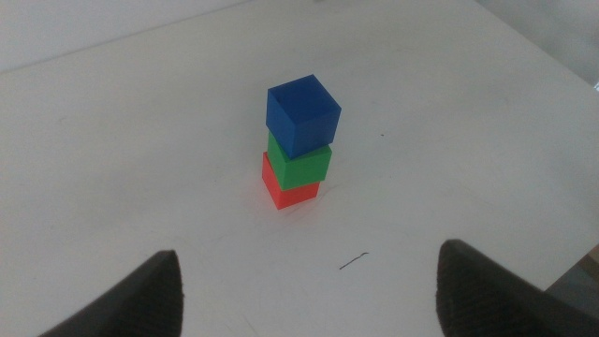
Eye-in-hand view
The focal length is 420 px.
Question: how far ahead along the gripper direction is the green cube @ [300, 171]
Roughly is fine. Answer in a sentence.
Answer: The fingertips would come level with the green cube @ [300, 171] after a forward move of 0.30 metres.

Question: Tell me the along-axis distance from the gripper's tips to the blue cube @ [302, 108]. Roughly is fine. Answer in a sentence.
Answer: The gripper's remaining advance to be level with the blue cube @ [302, 108] is 0.28 metres.

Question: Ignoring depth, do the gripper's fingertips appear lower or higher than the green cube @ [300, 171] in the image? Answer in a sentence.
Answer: The gripper's fingertips are lower in the image.

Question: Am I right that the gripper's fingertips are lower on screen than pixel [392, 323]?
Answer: No.

